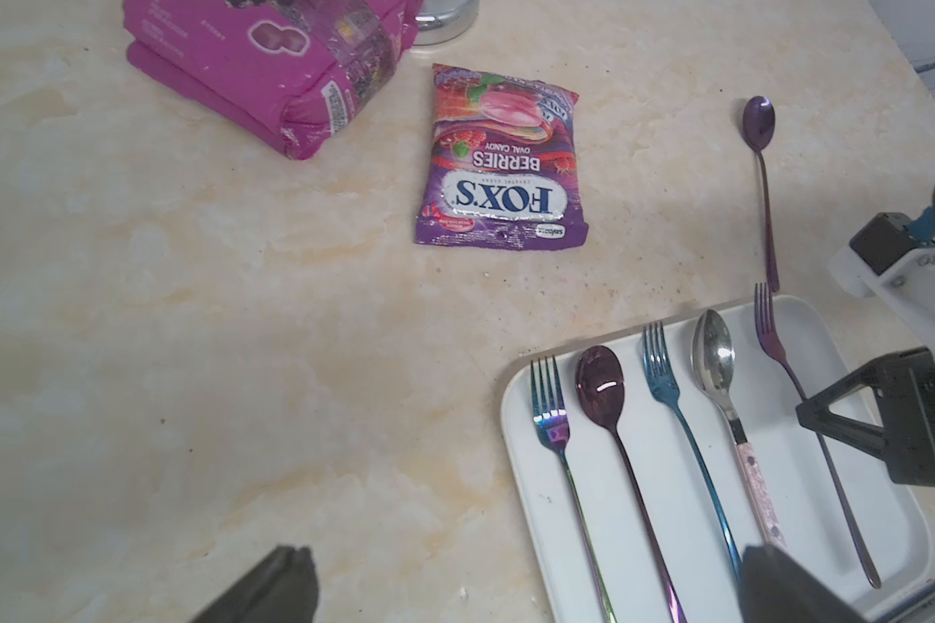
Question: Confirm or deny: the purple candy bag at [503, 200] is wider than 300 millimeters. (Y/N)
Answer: N

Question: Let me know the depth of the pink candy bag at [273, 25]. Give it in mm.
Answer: 293 millimeters

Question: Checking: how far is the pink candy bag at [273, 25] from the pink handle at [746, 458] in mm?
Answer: 426 millimeters

